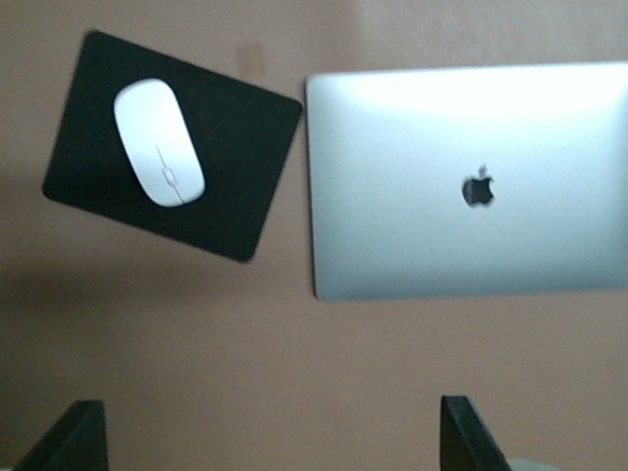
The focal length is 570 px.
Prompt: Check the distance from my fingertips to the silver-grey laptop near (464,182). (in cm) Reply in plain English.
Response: Straight-line range from the fingertips to the silver-grey laptop near (464,182): 39.0 cm.

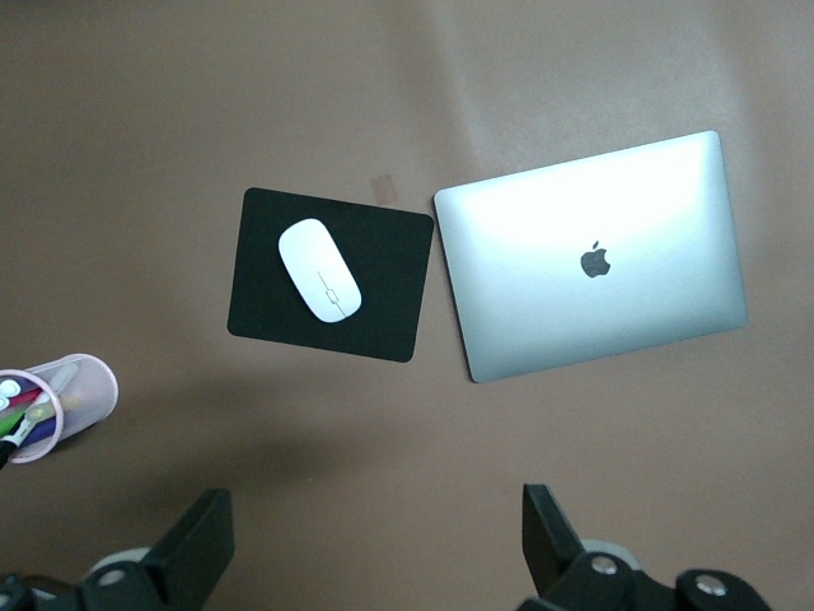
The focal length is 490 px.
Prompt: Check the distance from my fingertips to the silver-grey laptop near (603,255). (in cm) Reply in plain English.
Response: Straight-line range from the fingertips to the silver-grey laptop near (603,255): 43.0 cm.

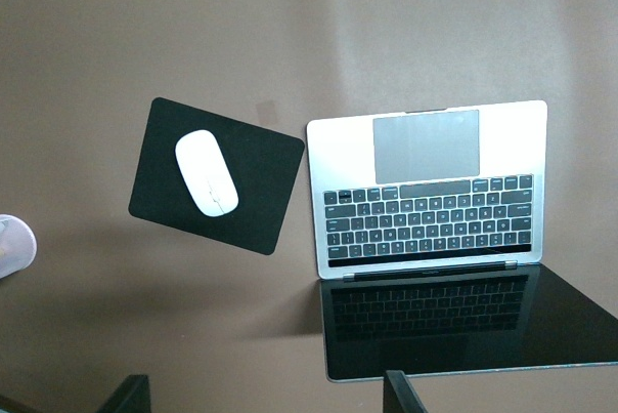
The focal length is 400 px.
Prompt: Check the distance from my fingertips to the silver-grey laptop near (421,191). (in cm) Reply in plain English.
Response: Straight-line range from the fingertips to the silver-grey laptop near (421,191): 40.7 cm.

